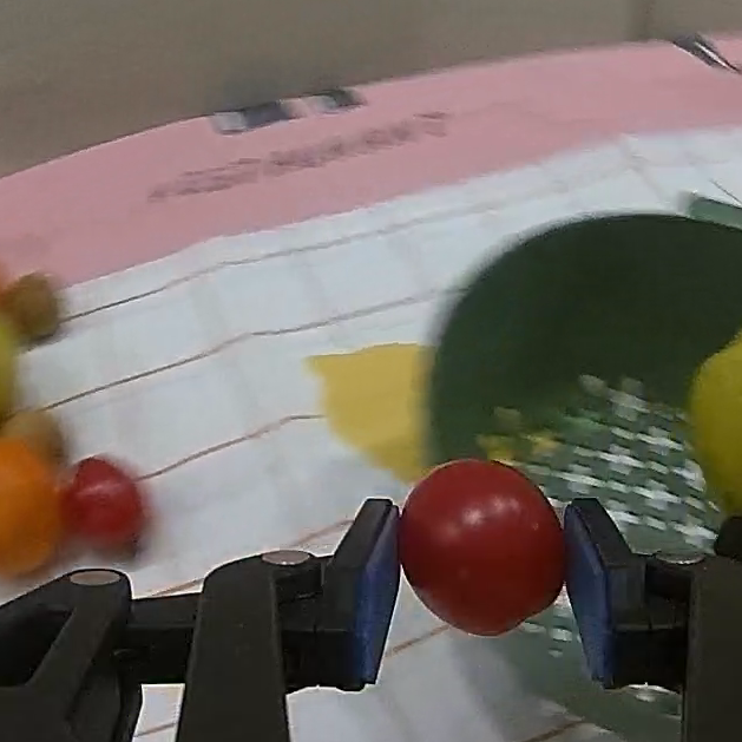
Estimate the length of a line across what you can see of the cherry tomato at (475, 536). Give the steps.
Physical size ~ 2.9 cm
Edges: (432, 472), (528, 616)
Size in the image = sqrt((528 - 432)**2 + (616 - 472)**2) = 173 px
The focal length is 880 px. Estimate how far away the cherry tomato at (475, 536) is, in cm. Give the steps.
Depth = focal length * physical size / size in the image = 880 * 2.9 / 173 = 14.8 cm
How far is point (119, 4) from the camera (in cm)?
43.8
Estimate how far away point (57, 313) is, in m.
0.351
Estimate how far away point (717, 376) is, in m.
0.186
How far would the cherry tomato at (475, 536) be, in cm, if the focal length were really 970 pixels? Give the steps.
Depth = focal length * physical size / size in the image = 970 * 2.9 / 173 = 16.3 cm
